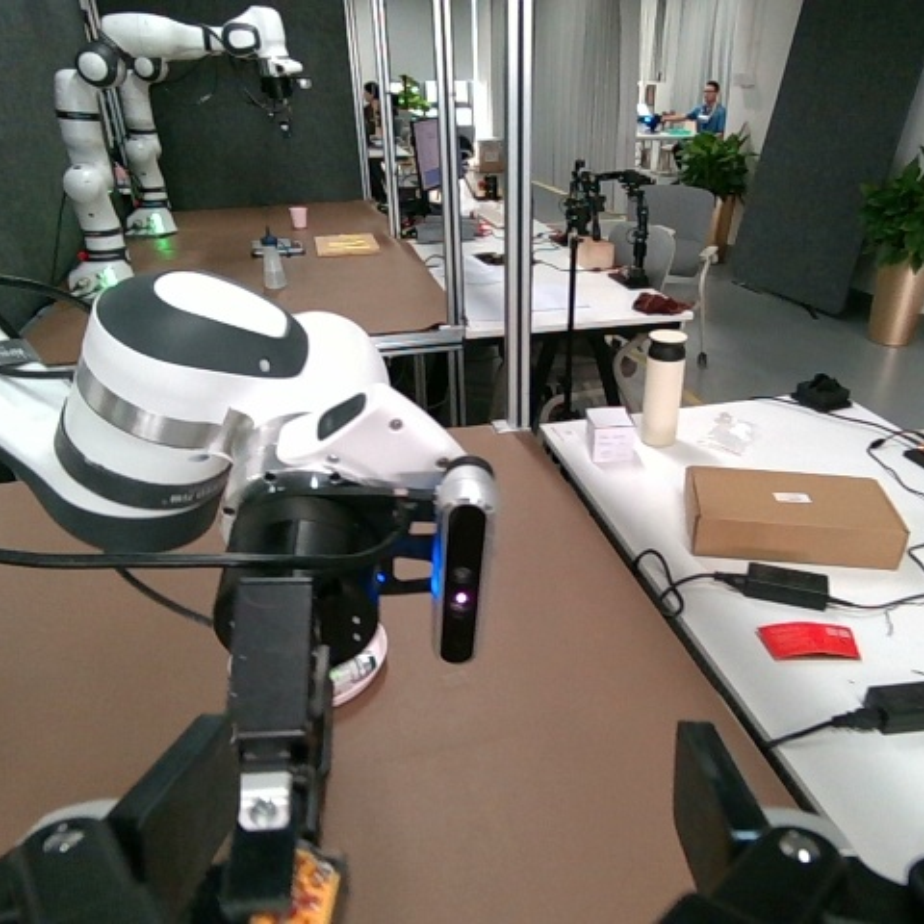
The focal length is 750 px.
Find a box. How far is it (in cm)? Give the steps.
Pixel: (753, 514)
Endpoints: (685, 509), (906, 525)
Span in the image = sqrt((906 - 685)^2 + (525 - 509)^2) = 222 px
True span: about 30.8 cm
Distance from the camera = focal length * true span / span in the image = 750 * 30.8 / 222 = 104.1 cm
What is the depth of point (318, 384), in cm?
42.3
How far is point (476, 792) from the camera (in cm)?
73.1
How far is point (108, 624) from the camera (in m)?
0.95
